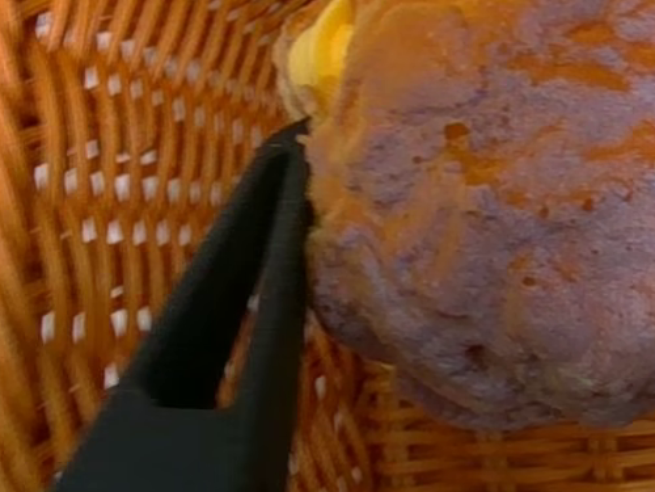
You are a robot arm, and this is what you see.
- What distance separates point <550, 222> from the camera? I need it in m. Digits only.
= 0.090
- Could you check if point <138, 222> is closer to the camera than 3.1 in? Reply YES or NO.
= NO
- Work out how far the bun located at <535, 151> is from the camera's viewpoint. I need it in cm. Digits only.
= 9.2
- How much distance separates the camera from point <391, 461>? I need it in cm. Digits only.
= 19.3
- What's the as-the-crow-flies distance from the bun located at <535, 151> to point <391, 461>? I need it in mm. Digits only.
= 117
